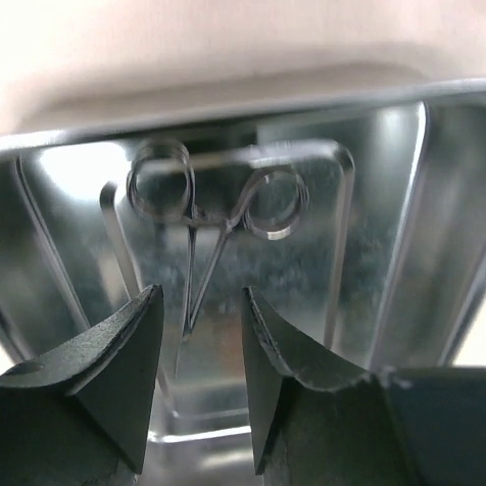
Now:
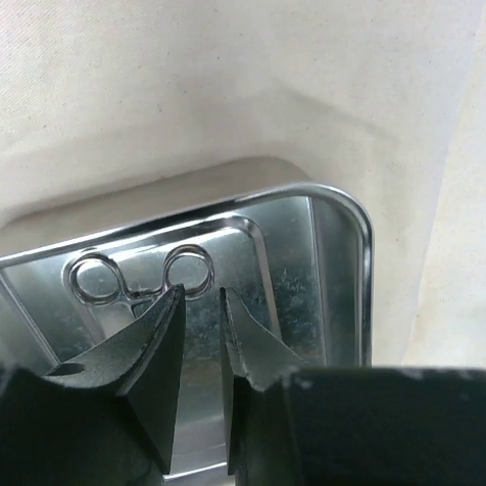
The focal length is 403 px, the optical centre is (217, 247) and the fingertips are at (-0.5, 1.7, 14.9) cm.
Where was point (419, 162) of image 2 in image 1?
out of view
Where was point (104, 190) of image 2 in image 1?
[177, 80]
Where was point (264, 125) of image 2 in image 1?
[402, 15]
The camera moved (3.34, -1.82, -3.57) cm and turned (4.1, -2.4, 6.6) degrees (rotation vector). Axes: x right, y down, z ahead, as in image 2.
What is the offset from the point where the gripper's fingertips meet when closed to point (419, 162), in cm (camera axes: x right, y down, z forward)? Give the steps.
In image 1: out of view, so can't triangulate
Depth ~ 17.4 cm
Right of the camera = (x - centre x) * depth / focal length = (419 - 217) * 17.4 / 403 = 8.7 cm
Down from the camera = (y - centre y) * depth / focal length = (162 - 247) * 17.4 / 403 = -3.7 cm
From the fingertips = (right, down, depth) - fingertips = (8.7, -3.7, 17.4) - (-0.5, 1.7, 14.9) = (9.2, -5.4, 2.5) cm
Would the fingertips close on that exact spot? no
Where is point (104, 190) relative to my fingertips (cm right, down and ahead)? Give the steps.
In image 1: (177, 80)
Lens distortion: small
With the camera's turn undone = (177, 80) rotated by (-4.1, 2.4, -6.6) degrees = (178, 118)
Shift in x = 178 - 104 = 74 px
Pixels from centre = 178 - 217 = -39 px
Depth = (focal length * move right - pixels from centre * move ahead) / shift = (403 * 3.34 - (-39) * (-3.57)) / 74 = (1346.02 - 139.23) / 74 = 1206.79 / 74 = 16.3 cm
Right of the camera = (x - centre x) * depth / focal length = (104 - 217) * 16.3 / 403 = -4.6 cm
Down from the camera = (y - centre y) * depth / focal length = (190 - 247) * 16.3 / 403 = -2.3 cm
From the fingertips = (right, down, depth) - fingertips = (-4.6, -2.3, 16.3) - (-0.5, 1.7, 14.9) = (-4.1, -4.0, 1.4) cm
Would the fingertips close on that exact spot? no
